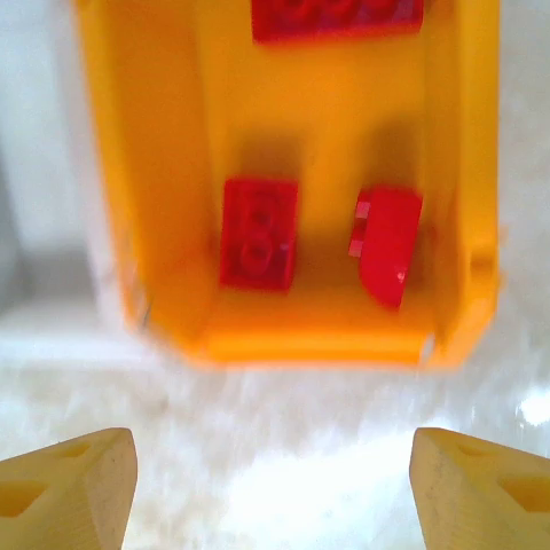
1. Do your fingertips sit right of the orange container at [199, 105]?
yep
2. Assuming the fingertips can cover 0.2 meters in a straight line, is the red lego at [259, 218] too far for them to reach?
nope
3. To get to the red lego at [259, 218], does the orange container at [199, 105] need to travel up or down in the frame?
down
